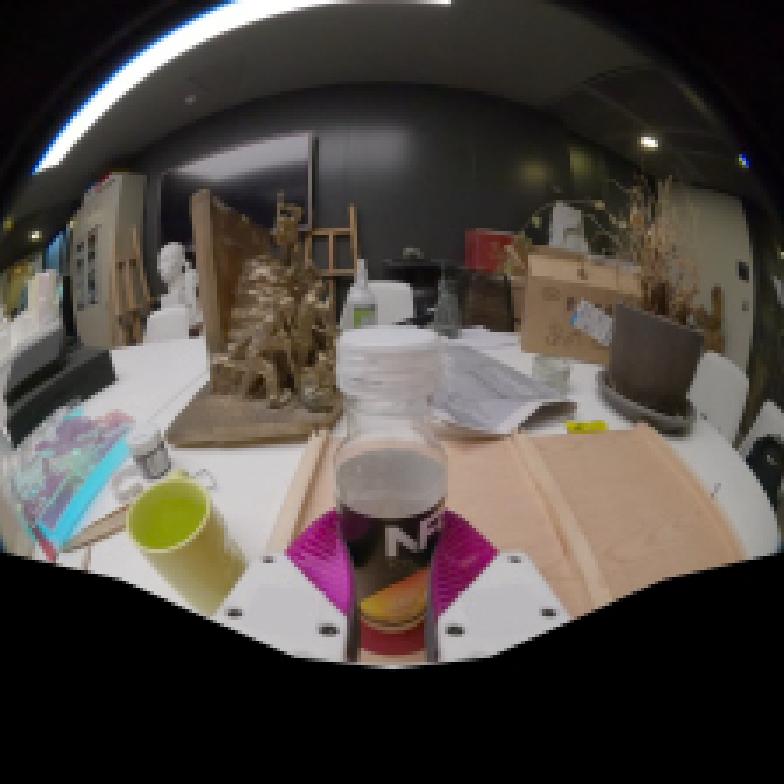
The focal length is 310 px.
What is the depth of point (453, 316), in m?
0.874
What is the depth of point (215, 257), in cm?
40.7
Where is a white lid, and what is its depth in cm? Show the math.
Position in the image: (379, 362)
Edge pixels: (337, 362), (439, 362)
Size in the image = 439 - 337 = 102 px
Actual size ≈ 3.2 cm
Depth = focal length × actual size / size in the image = 310 × 3.2 / 102 = 9.7 cm
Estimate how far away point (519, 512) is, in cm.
28.6
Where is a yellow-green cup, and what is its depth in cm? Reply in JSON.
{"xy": [176, 523], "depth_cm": 19.2}
